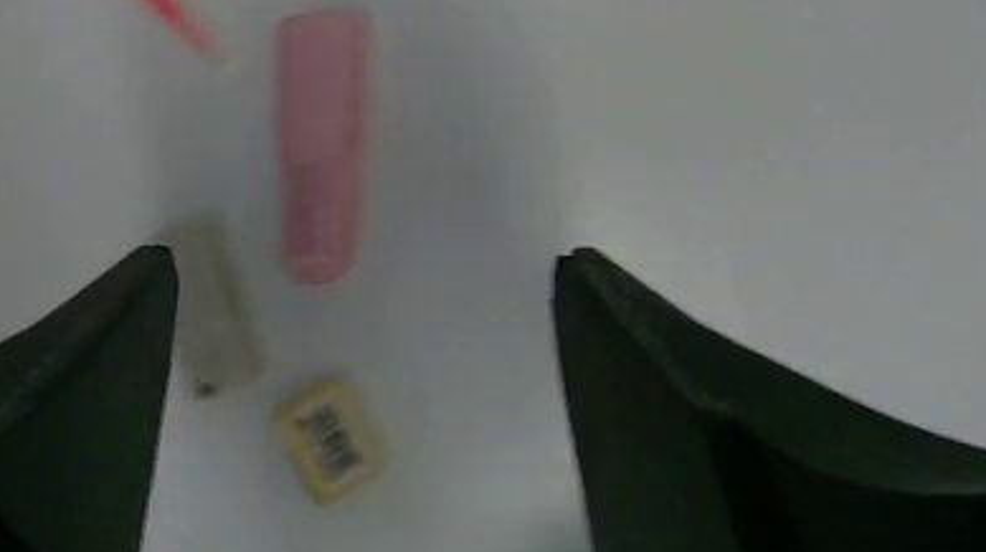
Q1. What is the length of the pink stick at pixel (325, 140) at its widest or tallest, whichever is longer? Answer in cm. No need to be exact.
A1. 9 cm

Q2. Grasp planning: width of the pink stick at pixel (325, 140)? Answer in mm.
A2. 28 mm

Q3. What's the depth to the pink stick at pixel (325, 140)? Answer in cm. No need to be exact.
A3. 31 cm

